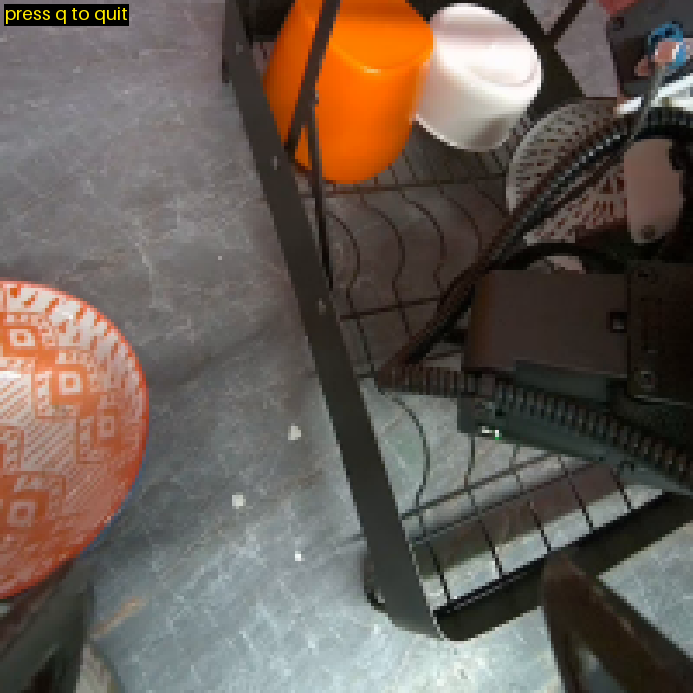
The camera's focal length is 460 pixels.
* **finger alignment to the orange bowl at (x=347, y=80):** Right by 2.2 cm; up by 8.6 cm.
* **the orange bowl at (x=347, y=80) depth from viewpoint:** 27.2 cm.
